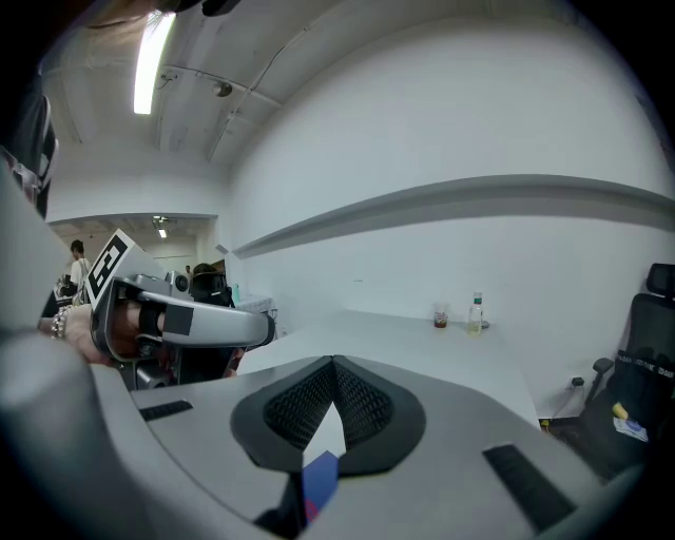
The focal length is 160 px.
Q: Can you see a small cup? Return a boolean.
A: True
